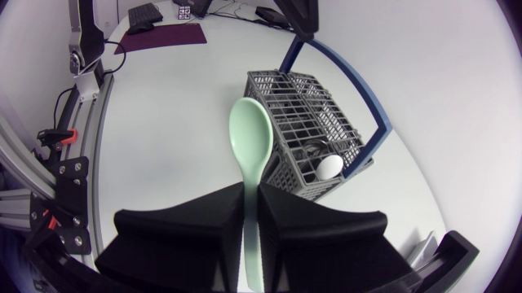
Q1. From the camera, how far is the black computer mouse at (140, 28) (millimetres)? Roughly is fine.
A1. Approx. 567 mm

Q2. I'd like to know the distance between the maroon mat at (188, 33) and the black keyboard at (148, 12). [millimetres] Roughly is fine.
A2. Approx. 397 mm

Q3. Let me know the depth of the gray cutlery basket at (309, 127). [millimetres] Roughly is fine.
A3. Approx. 264 mm

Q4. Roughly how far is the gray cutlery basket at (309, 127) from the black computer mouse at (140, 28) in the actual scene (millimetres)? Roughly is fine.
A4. Approx. 770 mm

